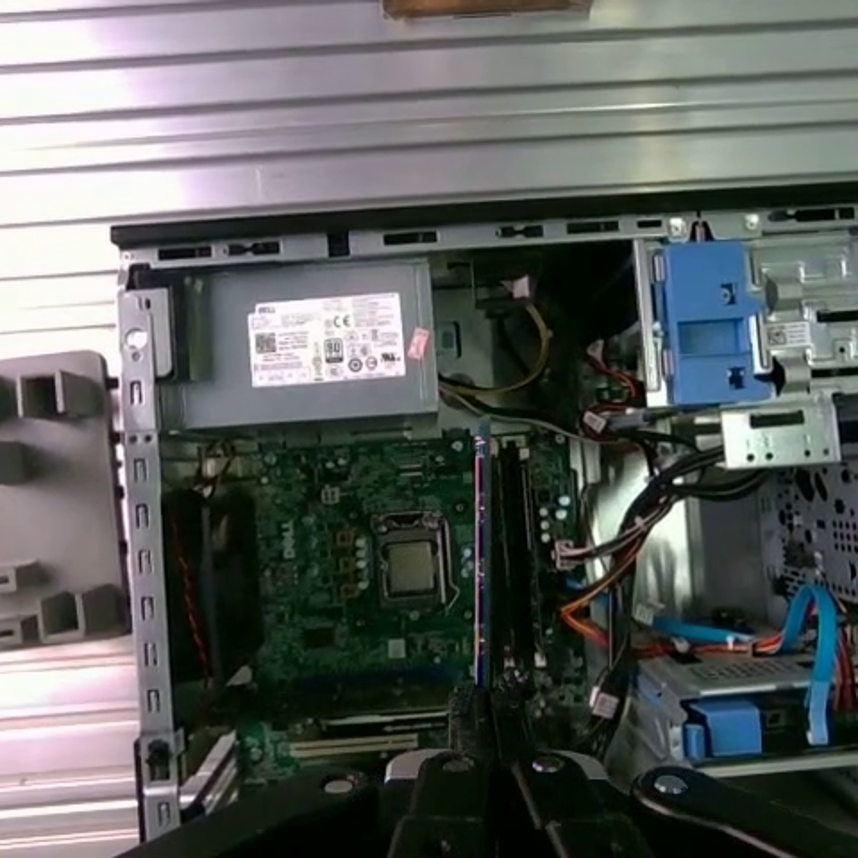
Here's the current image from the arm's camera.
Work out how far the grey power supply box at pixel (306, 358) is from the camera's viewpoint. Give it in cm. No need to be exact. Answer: 36
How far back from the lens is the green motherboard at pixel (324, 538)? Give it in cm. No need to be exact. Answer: 50
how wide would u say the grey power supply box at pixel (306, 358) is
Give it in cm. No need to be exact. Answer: 8
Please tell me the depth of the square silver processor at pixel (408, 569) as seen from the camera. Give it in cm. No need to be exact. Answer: 49
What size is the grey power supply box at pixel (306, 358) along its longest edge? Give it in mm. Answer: 126
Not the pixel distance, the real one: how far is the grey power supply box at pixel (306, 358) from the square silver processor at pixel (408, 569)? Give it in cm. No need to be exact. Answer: 19
